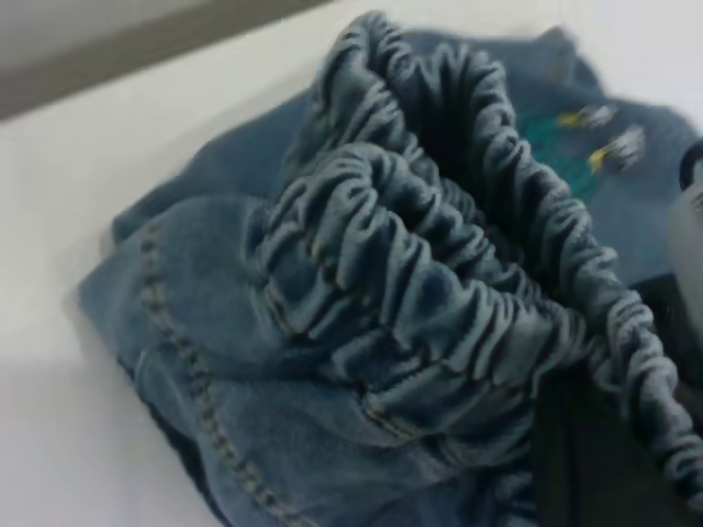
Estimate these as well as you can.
Operator: Could you estimate how far pixel (151, 73) is from the camera?
Robot: 31.0 cm
Operator: Could you estimate how far pixel (111, 34) is from the camera?
Robot: 32.1 cm
Operator: Could you estimate how far pixel (100, 507) is from the camera?
Robot: 25.5 cm
Operator: Could you estimate how far pixel (25, 164) is from the camera?
Robot: 27.6 cm
Operator: Could you estimate how far pixel (677, 503) is from the camera?
Robot: 9.4 cm
